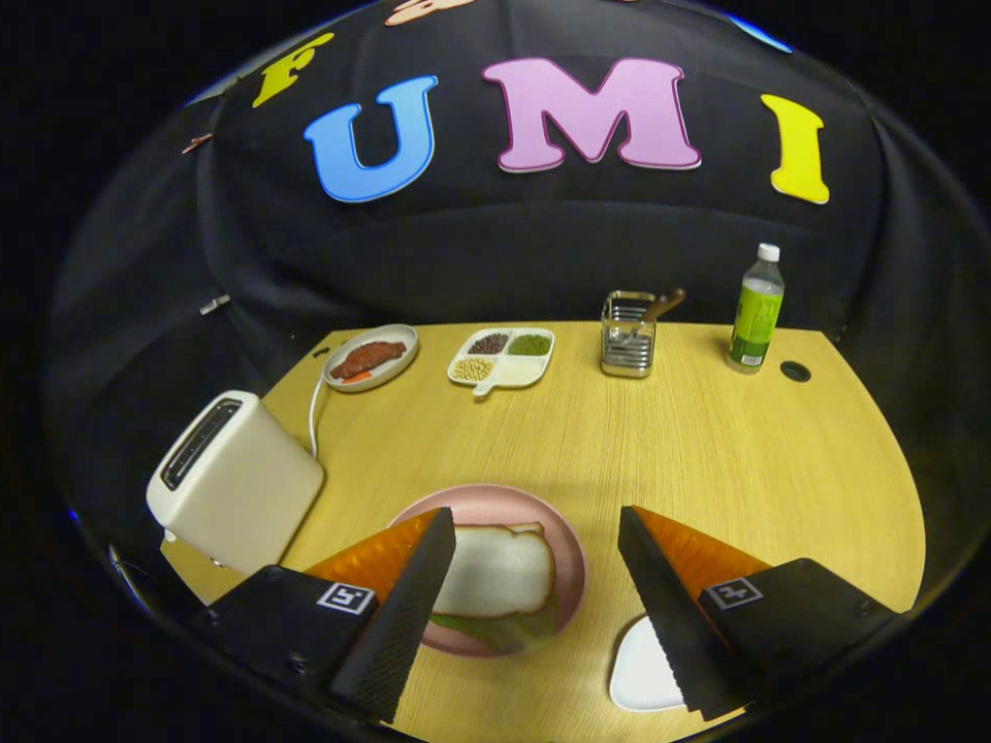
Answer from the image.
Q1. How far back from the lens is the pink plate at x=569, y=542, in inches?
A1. ~11 inches

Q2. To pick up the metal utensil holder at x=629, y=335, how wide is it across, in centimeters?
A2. ~7 centimeters

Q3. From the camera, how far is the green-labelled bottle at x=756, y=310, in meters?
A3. ~0.37 meters

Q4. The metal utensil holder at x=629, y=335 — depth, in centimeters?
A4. ~44 centimeters

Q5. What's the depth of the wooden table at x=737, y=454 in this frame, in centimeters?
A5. ~33 centimeters

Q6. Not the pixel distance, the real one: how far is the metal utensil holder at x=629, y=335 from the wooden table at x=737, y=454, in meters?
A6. ~0.22 meters

